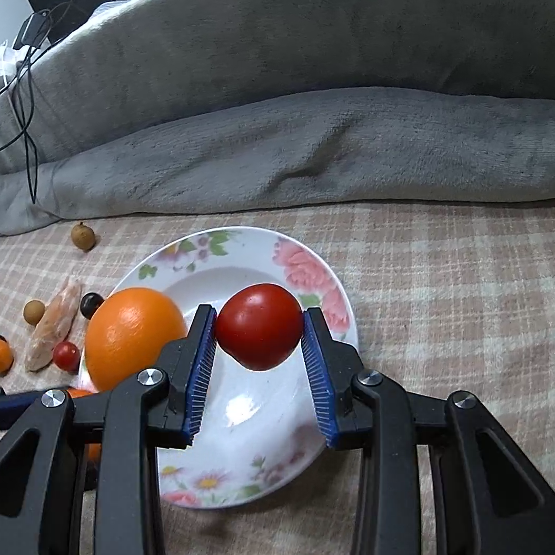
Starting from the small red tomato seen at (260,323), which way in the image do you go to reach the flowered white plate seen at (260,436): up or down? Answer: down
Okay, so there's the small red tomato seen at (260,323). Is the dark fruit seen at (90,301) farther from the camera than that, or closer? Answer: farther
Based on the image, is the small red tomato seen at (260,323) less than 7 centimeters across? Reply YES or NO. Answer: YES
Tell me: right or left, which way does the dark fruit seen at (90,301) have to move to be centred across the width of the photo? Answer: right
